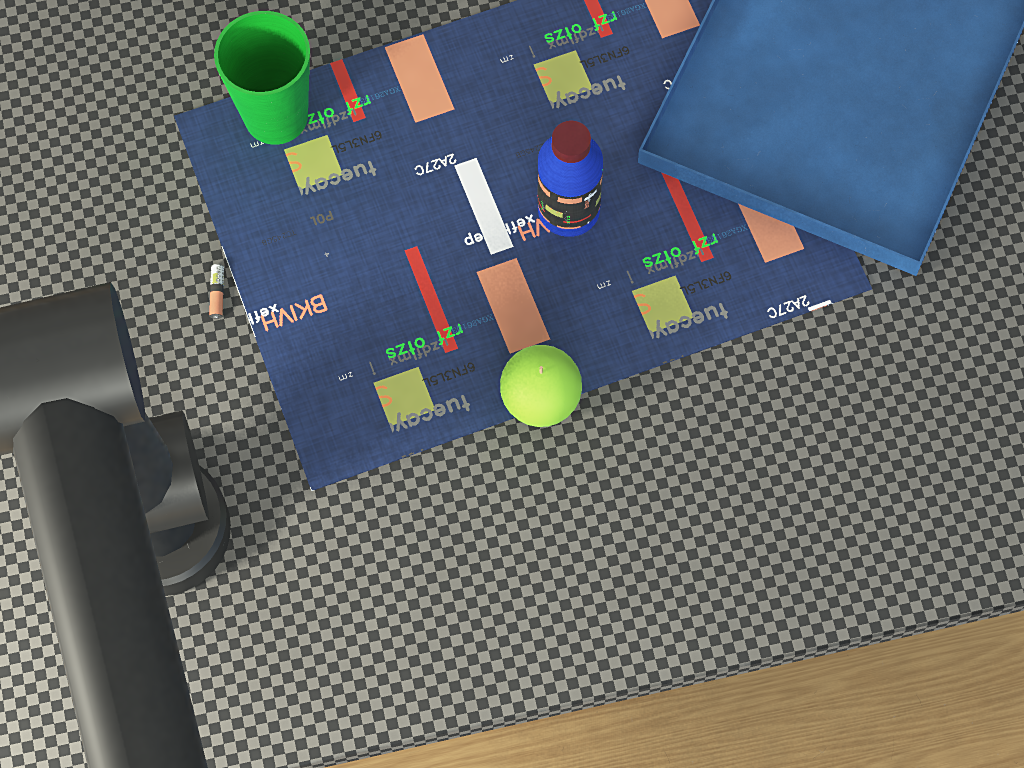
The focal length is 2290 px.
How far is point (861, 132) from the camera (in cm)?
189.7
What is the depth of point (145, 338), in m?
1.84
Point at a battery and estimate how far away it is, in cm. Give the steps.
Location: (216, 291)
Endpoints: (215, 318), (217, 264)
Size in pixels = sqrt((217 - 215)^2 + (318 - 264)^2) = 54 px
Real size: about 4.6 cm
Distance from the camera = focal length * real size / size in pixels = 2290 * 4.6 / 54 = 195.1 cm
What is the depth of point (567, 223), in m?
1.84
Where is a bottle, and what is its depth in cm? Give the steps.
Location: (569, 180)
Endpoints: (538, 179), (601, 179)
Size in pixels = 601 - 538 = 63 px
Real size: about 4.9 cm
Distance from the camera = focal length * real size / size in pixels = 2290 * 4.9 / 63 = 178.1 cm
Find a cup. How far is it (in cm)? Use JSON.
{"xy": [265, 66], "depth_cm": 188.6}
